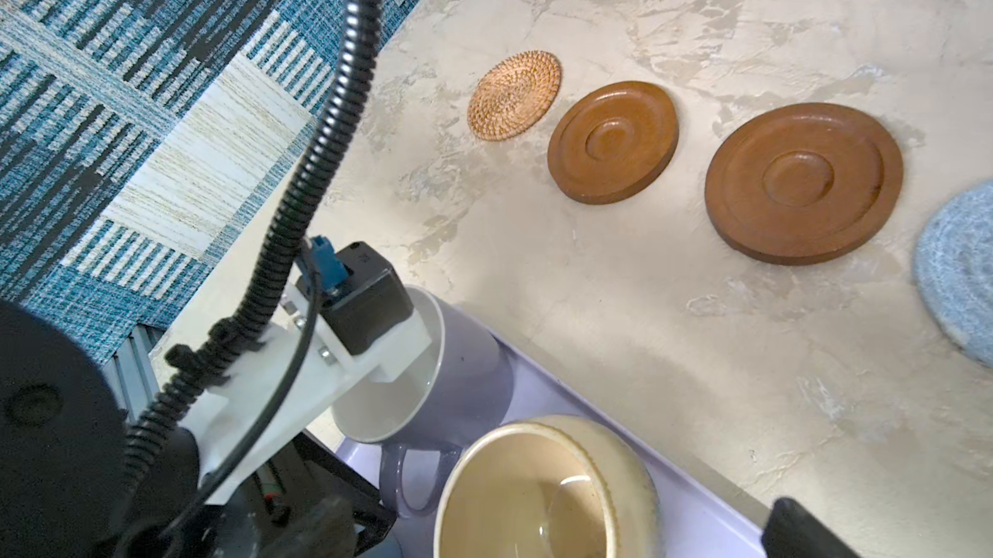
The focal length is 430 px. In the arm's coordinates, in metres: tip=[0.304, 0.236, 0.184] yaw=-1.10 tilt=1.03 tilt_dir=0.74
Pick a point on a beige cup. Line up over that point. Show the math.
Beige cup: at (536, 541)
Where the gripper would land: (653, 532)
Error right in the image ≈ -0.076 m
Error up in the image ≈ -0.003 m
Image right, in the arm's axes = (cos(yaw), sin(yaw)) = (cos(-1.10), sin(-1.10)) = (0.454, -0.891)
Image up, in the arm's axes = (-sin(yaw), cos(yaw)) = (0.891, 0.454)
Move = error right × image right + error up × image up = -0.076 × (0.454, -0.891) + (-0.003) × (0.891, 0.454) = (-0.037, 0.066) m
Goal = tip + move = (0.304, 0.236) + (-0.037, 0.066) = (0.267, 0.302) m
Distance to move = √((-0.037)² + 0.066²) = 0.076 m
Lined up to begin with (within 0.02 m)? 0.076 ≥ 0.02, so no
